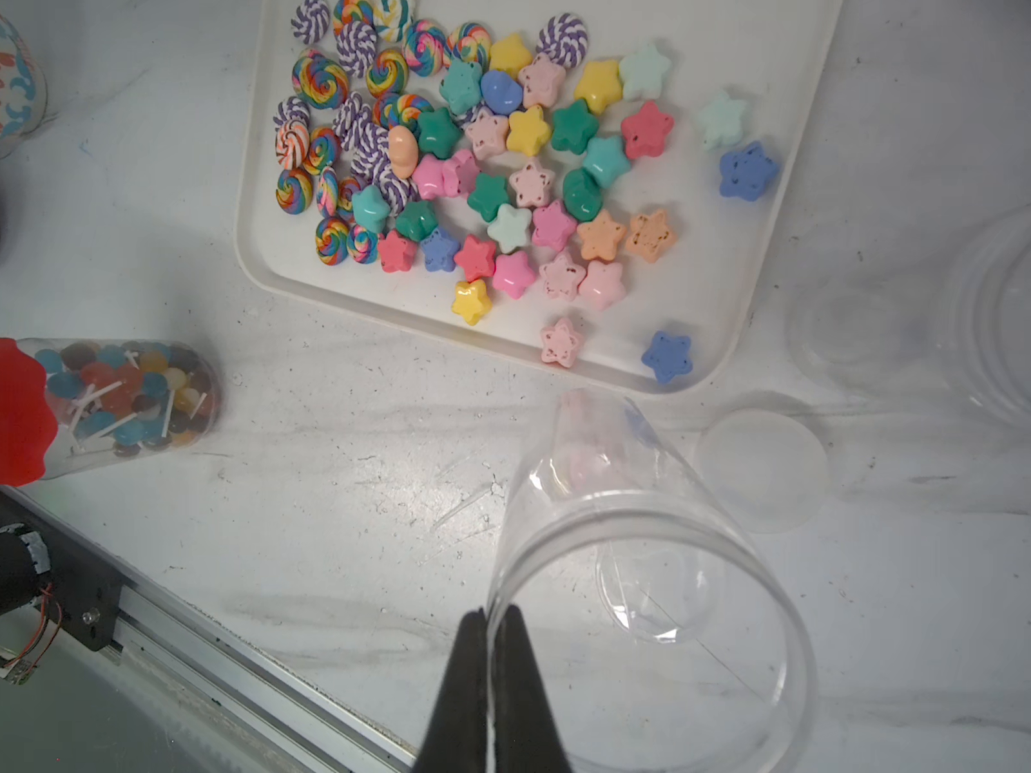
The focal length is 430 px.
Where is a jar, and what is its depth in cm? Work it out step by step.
Pixel: (8, 411)
Edges: (48, 339), (61, 474)
Apparent size = sqrt((61 - 48)^2 + (474 - 339)^2) = 136 px
Physical size: about 6.9 cm
Depth = focal length * physical size / apparent size = 430 * 6.9 / 136 = 21.8 cm
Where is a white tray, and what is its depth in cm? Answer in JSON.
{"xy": [747, 46], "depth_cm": 20.4}
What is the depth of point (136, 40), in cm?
31.2
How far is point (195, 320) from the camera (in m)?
0.32
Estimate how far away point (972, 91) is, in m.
0.18
